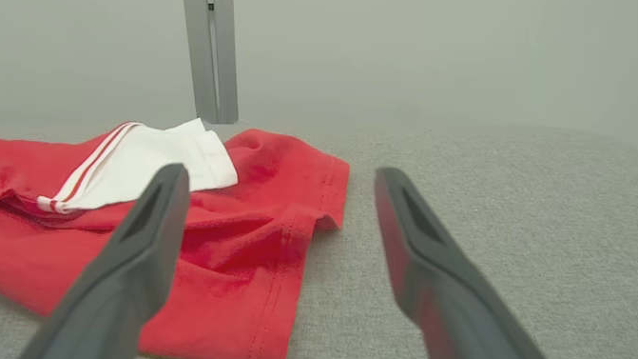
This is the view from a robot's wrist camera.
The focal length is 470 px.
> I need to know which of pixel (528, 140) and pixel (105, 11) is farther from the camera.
Looks like pixel (105, 11).
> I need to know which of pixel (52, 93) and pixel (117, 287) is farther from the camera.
Looks like pixel (52, 93).
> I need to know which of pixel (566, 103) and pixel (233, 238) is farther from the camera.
Looks like pixel (566, 103).
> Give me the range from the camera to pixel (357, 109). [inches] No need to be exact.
Roughly 32 inches.
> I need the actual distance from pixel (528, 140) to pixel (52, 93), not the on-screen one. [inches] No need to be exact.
Best guess: 29 inches.
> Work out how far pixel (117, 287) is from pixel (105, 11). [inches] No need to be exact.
Best guess: 30 inches.
